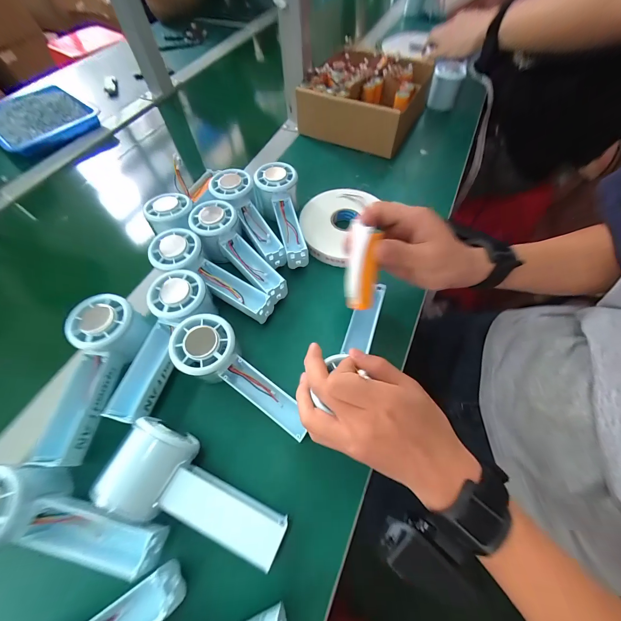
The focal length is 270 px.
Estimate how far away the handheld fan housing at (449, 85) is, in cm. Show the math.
Edges: (453, 60), (442, 112)
True span ~ 10.2 cm
Apparent span = sqrt((453 - 442)**2 + (112 - 60)**2) = 53 px
Depth = focal length * true span / apparent span = 270 * 10.2 / 53 = 52.0 cm
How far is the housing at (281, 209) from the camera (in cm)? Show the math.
Edges: (276, 161), (291, 269)
True span ~ 14.3 cm
Apparent span = sqrt((291 - 276)**2 + (269 - 161)**2) = 109 px
Depth = focal length * true span / apparent span = 270 * 14.3 / 109 = 35.4 cm
